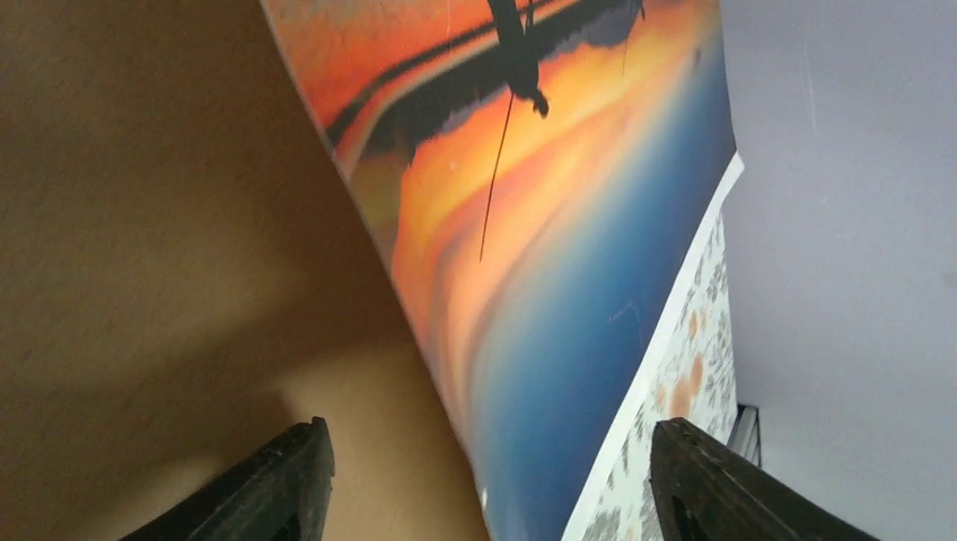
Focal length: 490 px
1. What's the straight-line gap from fingertip to the board @ (523, 121) (centimetres)? Round it. Digits only.
11
